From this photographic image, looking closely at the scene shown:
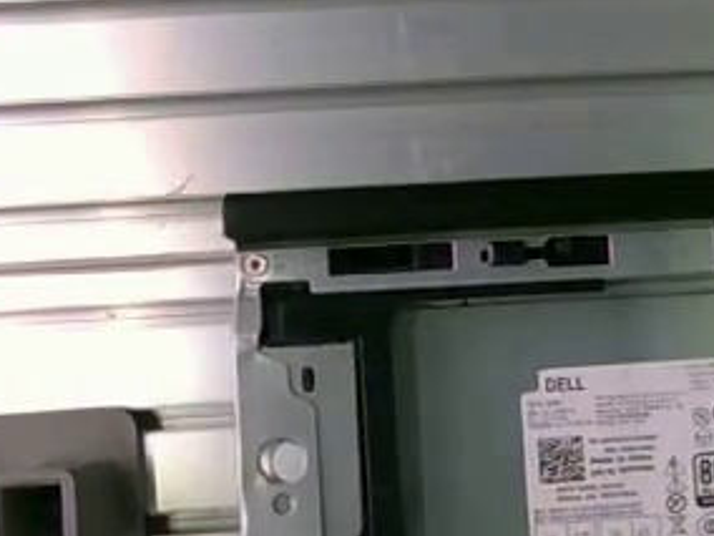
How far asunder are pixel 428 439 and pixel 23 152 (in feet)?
0.79

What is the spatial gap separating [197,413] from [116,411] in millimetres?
29

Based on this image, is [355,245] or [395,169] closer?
[355,245]

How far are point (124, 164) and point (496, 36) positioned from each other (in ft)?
0.49

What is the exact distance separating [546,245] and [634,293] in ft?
0.08

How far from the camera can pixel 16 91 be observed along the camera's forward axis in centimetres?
40.0

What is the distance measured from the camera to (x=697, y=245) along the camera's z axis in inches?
8.30

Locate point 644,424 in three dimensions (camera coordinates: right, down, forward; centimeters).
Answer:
(6.4, 3.5, 21.7)

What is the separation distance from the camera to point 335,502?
20.8 cm

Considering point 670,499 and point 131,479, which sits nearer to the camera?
point 670,499

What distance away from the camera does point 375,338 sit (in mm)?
213

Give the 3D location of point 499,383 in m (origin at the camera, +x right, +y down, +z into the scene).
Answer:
(0.032, 0.026, 0.220)

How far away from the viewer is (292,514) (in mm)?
208

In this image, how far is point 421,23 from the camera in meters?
0.39

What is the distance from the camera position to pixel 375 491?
208mm

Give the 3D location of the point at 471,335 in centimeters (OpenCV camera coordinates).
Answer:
(2.6, 1.5, 22.1)

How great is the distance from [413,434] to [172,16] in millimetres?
238

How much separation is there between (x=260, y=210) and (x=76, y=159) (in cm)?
20.0

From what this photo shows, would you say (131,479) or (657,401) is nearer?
(657,401)

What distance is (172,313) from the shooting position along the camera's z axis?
386 millimetres

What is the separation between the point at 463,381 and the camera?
22.0cm
